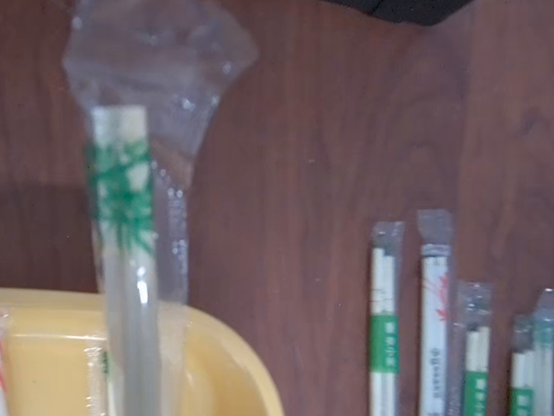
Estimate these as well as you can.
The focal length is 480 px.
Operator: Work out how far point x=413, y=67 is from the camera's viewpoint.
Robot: 27.9 centimetres
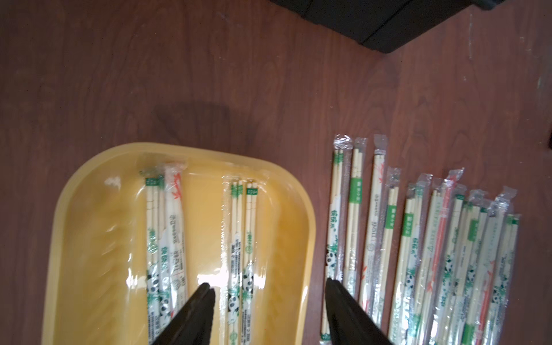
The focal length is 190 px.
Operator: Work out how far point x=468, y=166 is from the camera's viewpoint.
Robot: 25.4 centimetres
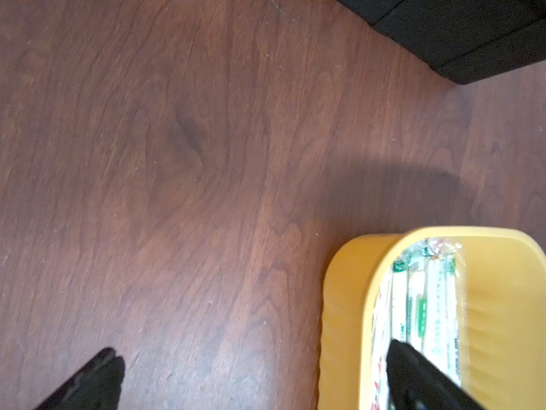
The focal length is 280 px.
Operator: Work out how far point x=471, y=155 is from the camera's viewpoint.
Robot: 27.2 centimetres
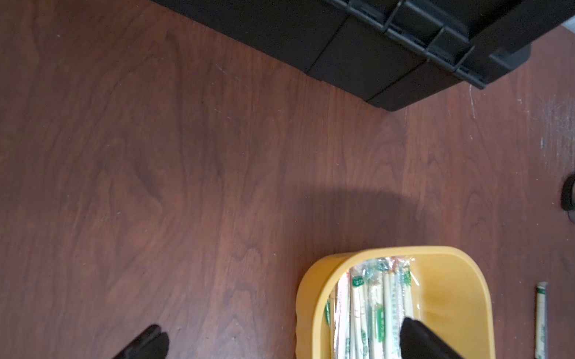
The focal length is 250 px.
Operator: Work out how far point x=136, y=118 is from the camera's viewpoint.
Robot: 19.6 centimetres
